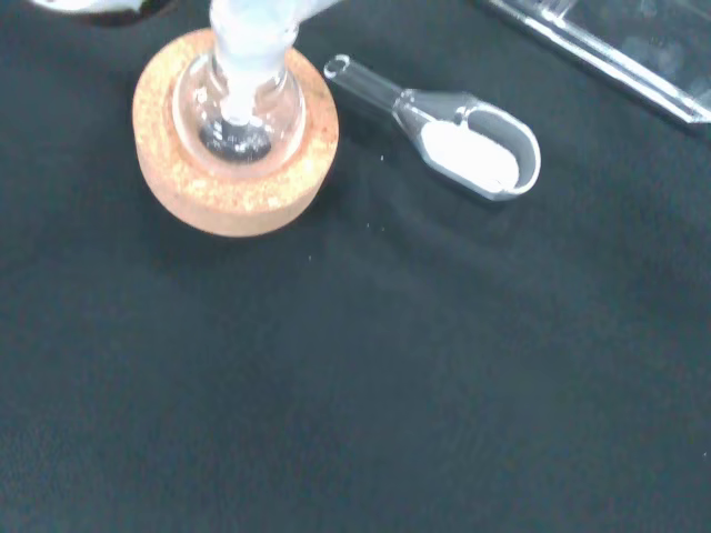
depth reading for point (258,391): 268 mm
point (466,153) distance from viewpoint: 311 mm
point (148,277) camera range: 269 mm
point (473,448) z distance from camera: 285 mm
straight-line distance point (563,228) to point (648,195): 54 mm
